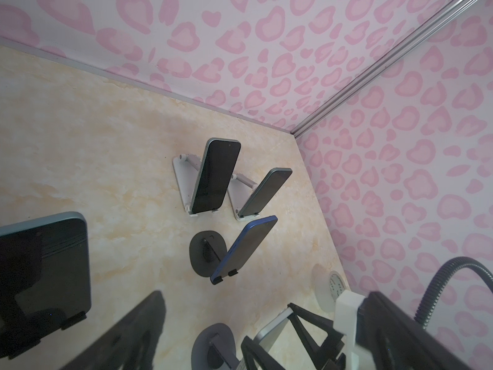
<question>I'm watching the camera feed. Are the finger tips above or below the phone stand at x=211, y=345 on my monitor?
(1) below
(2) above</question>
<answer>(2) above</answer>
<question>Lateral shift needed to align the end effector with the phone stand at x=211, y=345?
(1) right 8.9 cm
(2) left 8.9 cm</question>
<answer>(2) left 8.9 cm</answer>
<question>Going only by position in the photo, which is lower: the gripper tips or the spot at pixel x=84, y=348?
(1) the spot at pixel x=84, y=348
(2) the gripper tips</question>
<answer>(1) the spot at pixel x=84, y=348</answer>
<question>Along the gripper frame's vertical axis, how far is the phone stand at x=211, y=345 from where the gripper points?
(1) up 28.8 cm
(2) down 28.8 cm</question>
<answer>(2) down 28.8 cm</answer>
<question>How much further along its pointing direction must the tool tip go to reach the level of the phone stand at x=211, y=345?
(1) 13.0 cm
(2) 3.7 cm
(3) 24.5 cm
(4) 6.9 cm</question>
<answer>(1) 13.0 cm</answer>
